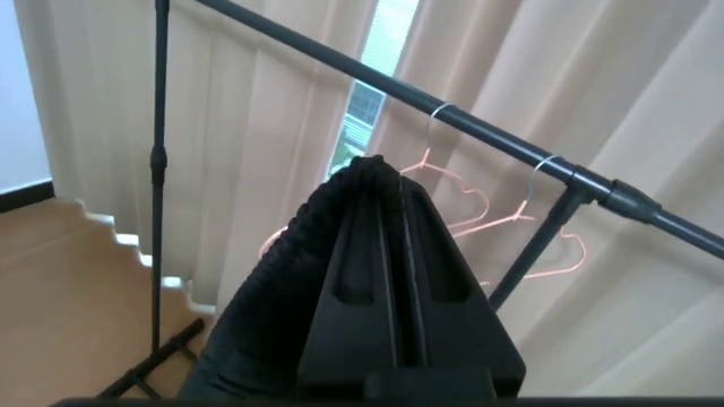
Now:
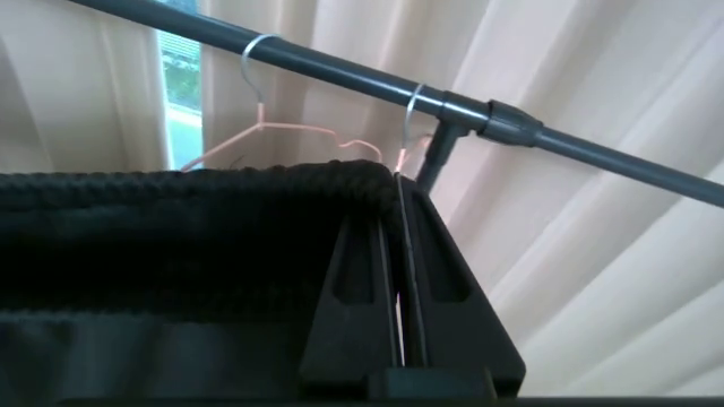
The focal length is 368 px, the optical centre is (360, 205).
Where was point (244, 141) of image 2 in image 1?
hidden
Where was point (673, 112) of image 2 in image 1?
out of view
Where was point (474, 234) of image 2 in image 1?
[576, 322]
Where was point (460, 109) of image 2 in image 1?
[587, 180]
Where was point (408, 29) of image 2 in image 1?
[549, 123]
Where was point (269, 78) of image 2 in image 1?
[423, 141]
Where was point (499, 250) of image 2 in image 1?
[601, 344]
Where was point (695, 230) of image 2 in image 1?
out of view
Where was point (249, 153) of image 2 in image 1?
hidden
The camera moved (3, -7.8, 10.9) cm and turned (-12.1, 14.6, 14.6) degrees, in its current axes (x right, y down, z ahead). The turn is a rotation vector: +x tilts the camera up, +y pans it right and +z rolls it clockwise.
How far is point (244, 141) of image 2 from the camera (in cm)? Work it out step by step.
Match in image 1: hidden, so can't triangulate
Estimated depth ≈ 62.9 cm
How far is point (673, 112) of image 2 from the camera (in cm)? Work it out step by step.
Match in image 1: out of view, so can't triangulate
Estimated depth ≈ 48.1 cm
